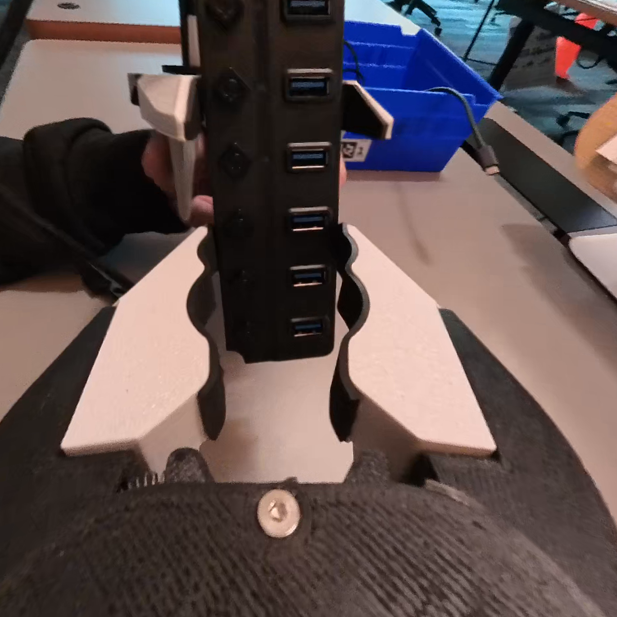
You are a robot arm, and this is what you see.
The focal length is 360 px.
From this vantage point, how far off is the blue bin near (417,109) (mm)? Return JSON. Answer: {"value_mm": 363}
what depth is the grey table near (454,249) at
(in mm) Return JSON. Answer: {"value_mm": 377}
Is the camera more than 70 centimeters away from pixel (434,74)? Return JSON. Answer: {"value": false}
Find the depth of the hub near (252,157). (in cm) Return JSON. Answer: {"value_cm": 11.7}
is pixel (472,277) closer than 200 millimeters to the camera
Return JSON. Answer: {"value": false}
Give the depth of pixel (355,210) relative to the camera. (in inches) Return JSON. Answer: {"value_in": 15.1}
